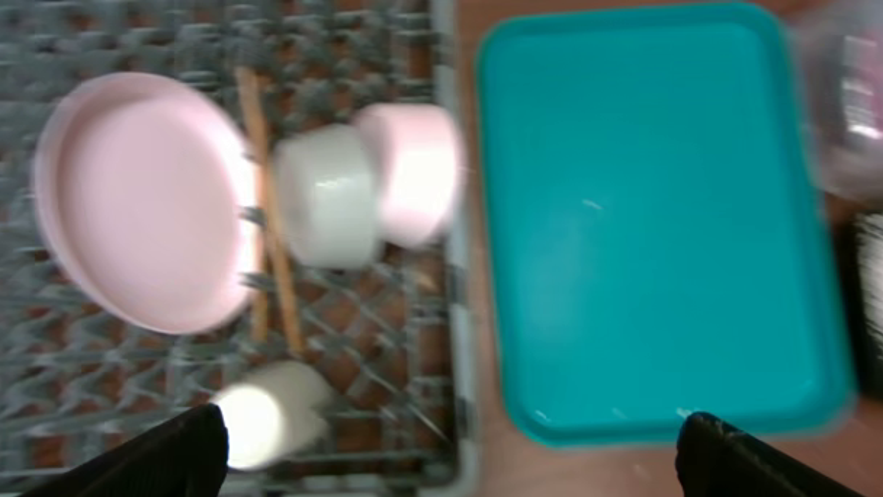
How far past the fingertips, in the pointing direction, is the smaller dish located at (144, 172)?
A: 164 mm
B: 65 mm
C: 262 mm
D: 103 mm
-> C
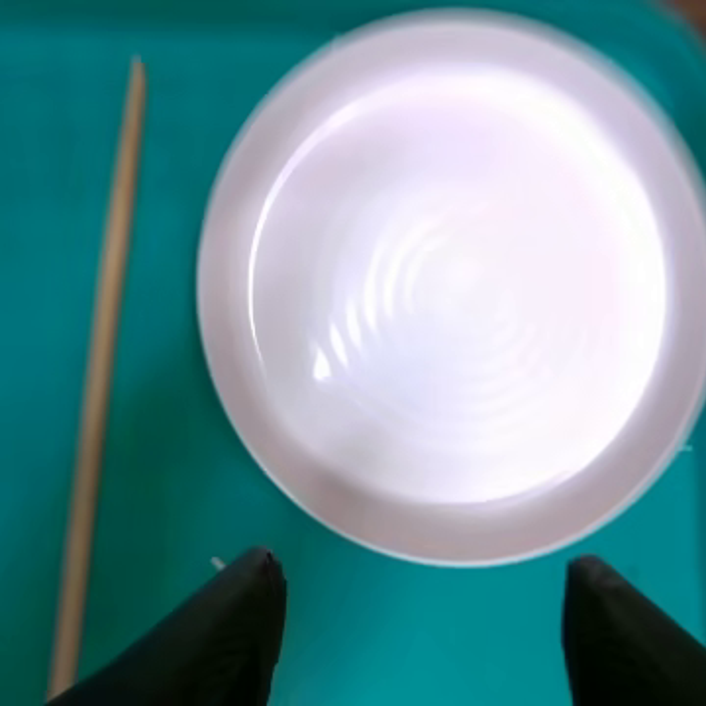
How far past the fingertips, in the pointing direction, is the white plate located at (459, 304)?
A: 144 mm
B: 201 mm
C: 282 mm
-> A
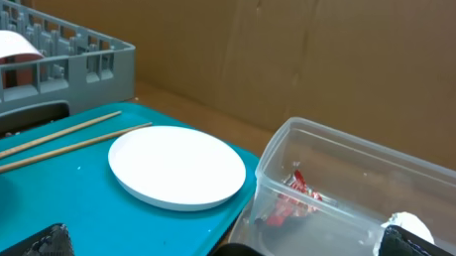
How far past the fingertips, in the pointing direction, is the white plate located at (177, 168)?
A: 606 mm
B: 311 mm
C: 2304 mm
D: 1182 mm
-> B
